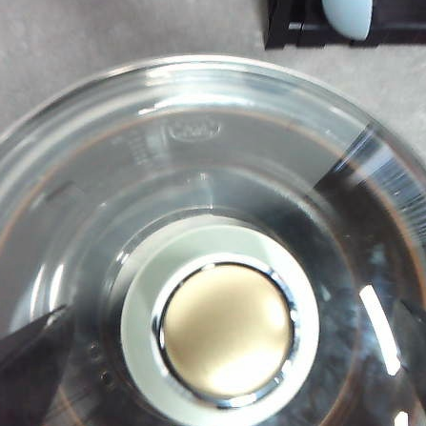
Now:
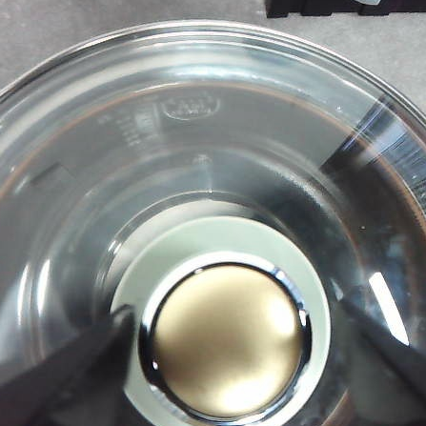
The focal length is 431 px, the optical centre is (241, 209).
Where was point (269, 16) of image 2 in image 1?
[267, 48]
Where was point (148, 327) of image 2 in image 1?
[158, 317]
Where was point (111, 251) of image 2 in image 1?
[119, 261]
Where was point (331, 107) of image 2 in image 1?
[322, 132]
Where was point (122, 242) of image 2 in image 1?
[129, 253]
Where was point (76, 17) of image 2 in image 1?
[89, 48]
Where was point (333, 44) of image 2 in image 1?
[325, 73]
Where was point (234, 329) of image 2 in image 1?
[233, 320]
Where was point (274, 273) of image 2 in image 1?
[269, 273]
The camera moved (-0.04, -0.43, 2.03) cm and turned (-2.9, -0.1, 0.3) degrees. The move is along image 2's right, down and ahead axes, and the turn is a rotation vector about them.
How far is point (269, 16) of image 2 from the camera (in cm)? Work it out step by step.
In image 1: (267, 48)
Lens distortion: small
Corrected for the turn = (267, 48) rotated by (2.9, 0.1, -0.3) degrees = (267, 22)
Parallax in y = 22 − 16 = 6 px, too small to triangulate
Depth by eye ≈ 33.7 cm
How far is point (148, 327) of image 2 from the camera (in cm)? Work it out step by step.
In image 1: (158, 317)
Lens distortion: small
Corrected for the turn = (158, 317) rotated by (2.9, 0.1, -0.3) degrees = (160, 294)
Parallax in y = 294 − 327 = -33 px
Pixels from centre = 294 − 209 = 85 px
Depth = (focal length × move down − pixels from centre × move ahead) ÷ parallax = (431 × (-0.43) − 85 × 2.03) ÷ (-33) = (-185.33 − 172.55) ÷ (-33) = -357.88 ÷ (-33) = 10.8 cm
